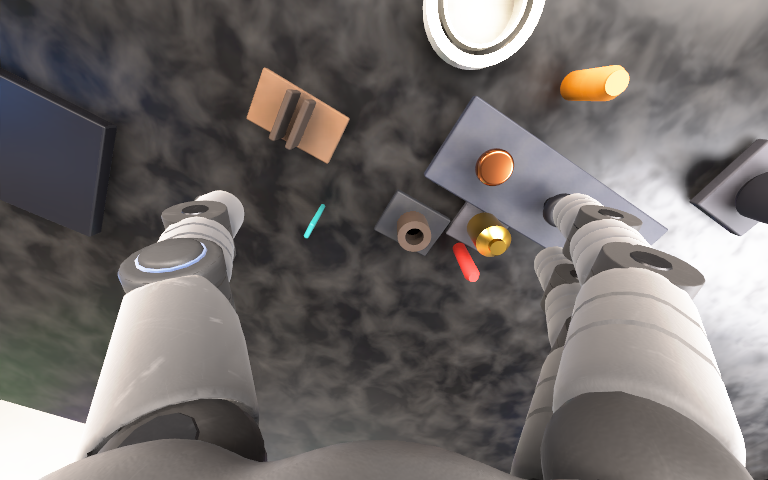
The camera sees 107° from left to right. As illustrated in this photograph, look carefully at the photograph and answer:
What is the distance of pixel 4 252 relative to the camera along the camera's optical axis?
36.5 cm

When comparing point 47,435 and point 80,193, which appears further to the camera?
point 47,435

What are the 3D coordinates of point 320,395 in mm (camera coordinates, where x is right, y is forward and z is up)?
(-106, 483, -261)

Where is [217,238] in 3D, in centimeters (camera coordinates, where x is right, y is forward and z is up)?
(-6.4, 11.0, 0.1)

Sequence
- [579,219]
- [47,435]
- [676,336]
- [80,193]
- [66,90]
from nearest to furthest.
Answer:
[676,336] < [579,219] < [66,90] < [80,193] < [47,435]

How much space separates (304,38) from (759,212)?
0.479 m

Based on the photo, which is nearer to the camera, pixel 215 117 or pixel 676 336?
pixel 676 336

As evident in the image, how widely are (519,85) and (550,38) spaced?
43 millimetres

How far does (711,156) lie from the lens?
1.010ft

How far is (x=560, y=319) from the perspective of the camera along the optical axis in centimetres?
11.1

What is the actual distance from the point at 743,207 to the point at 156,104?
0.616m

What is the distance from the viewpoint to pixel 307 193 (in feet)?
1.078

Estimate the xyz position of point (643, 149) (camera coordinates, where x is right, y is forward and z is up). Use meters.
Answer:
(0.275, 0.305, 0.096)

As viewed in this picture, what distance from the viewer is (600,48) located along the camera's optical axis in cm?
26.6

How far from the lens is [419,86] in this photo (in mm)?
280

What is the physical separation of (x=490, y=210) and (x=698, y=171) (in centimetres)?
22.8

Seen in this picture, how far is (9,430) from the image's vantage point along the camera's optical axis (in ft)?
4.010

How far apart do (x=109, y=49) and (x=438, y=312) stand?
1.491 ft

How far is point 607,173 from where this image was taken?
317 mm

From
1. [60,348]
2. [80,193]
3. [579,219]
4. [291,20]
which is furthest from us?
[60,348]

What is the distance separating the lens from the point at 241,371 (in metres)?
0.064

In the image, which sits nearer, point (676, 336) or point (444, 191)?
point (676, 336)

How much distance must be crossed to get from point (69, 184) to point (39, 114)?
6.9 centimetres
